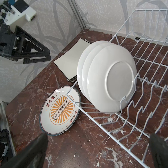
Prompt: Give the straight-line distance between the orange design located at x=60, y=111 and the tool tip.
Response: 38.4 cm.

